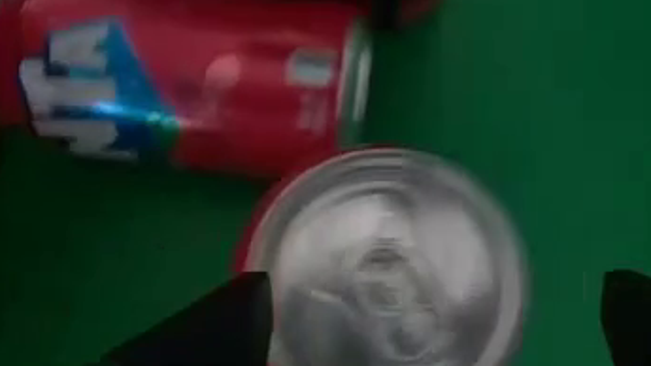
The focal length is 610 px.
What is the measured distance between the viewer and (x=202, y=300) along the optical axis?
9.4cm

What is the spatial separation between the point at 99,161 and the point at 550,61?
0.19m

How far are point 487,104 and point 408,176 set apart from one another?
14.2cm

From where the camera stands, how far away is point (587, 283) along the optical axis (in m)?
0.24

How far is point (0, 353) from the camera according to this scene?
23.6 cm

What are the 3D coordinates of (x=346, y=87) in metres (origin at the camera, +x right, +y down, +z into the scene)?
(0.007, -0.031, 0.200)

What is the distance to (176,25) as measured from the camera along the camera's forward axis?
20.0 centimetres

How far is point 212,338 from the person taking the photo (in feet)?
0.26

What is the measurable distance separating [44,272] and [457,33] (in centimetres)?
19.5

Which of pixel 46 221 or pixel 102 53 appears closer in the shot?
pixel 102 53

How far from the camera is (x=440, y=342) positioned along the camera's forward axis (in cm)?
12.2

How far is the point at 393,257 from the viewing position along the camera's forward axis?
0.12 metres

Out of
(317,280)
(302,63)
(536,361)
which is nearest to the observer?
(317,280)

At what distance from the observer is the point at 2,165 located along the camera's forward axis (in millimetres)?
254

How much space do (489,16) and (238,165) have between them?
134 millimetres

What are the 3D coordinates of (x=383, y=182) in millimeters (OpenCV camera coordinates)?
(13, 0, 128)

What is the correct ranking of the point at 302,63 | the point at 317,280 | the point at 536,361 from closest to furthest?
the point at 317,280 < the point at 302,63 < the point at 536,361

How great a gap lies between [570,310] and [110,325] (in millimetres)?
179

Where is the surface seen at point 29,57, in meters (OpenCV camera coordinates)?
(-0.092, -0.039, 0.200)

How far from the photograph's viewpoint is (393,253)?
0.13 meters

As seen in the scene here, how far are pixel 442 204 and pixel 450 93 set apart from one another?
0.14 meters

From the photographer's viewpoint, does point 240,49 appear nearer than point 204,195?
Yes

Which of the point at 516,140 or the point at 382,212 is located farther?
the point at 516,140
